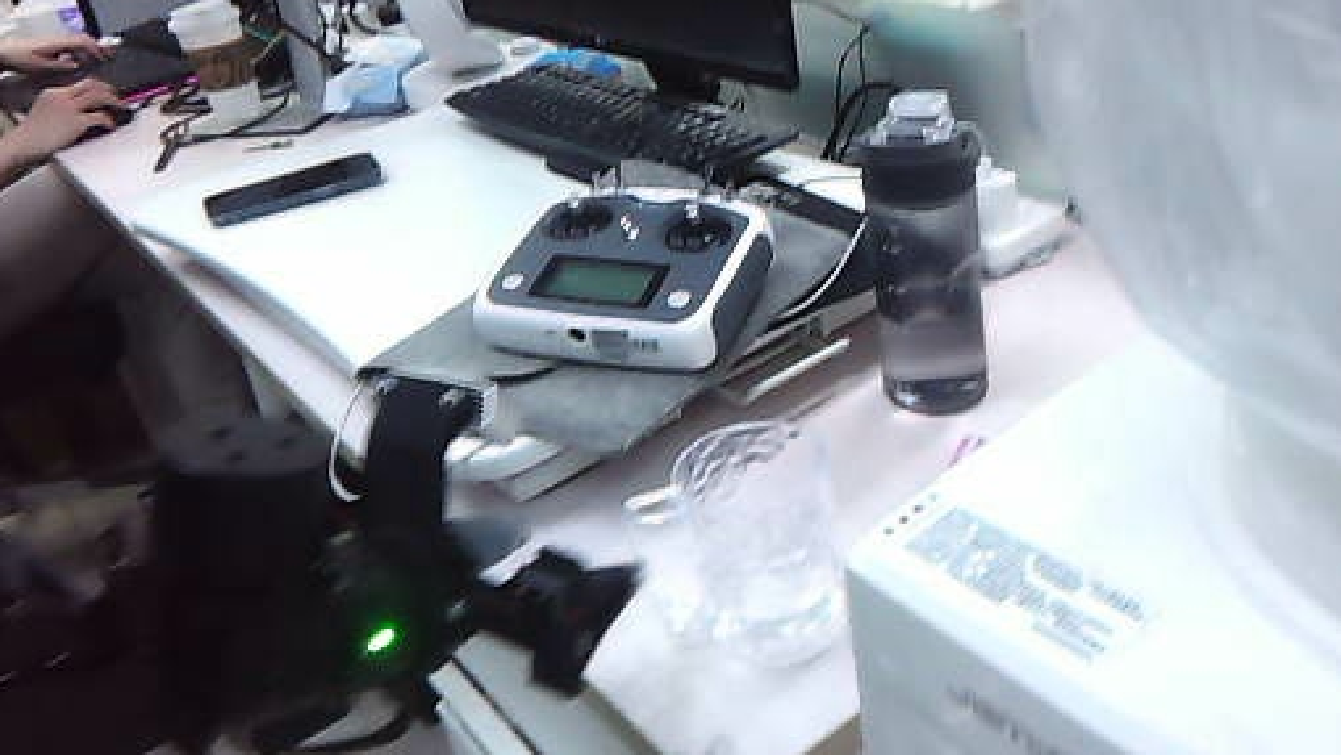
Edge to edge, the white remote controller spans 0.17 m.
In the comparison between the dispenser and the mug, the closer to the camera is the dispenser.
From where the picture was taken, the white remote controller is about 0.76 m away.
